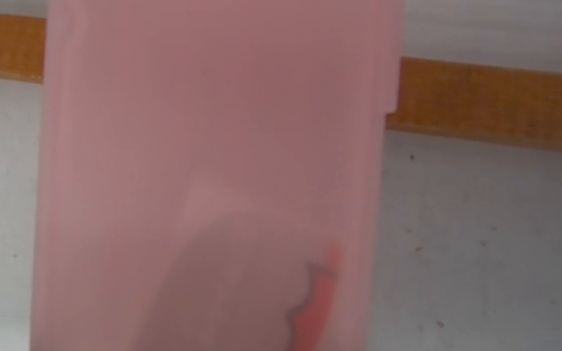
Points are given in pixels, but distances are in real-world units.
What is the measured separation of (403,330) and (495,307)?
3.1 cm

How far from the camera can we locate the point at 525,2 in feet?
0.494

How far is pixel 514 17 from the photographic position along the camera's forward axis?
150 millimetres

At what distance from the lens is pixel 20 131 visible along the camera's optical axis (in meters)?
0.130

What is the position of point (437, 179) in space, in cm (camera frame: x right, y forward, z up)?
(5.2, 14.8, -0.1)

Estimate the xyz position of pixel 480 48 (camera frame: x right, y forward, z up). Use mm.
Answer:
(67, 149, 42)

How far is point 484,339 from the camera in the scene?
0.478 feet

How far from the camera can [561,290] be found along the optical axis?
15.0cm

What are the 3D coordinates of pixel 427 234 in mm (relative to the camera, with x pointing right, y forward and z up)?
(48, 146, -19)

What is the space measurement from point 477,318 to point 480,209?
0.112ft

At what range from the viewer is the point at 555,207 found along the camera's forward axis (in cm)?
15.2

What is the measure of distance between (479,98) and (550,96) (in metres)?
0.019

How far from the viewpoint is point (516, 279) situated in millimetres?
148

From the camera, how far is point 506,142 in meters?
0.130

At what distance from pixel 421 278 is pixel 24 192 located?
0.150 m

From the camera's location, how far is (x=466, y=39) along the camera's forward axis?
0.148 metres
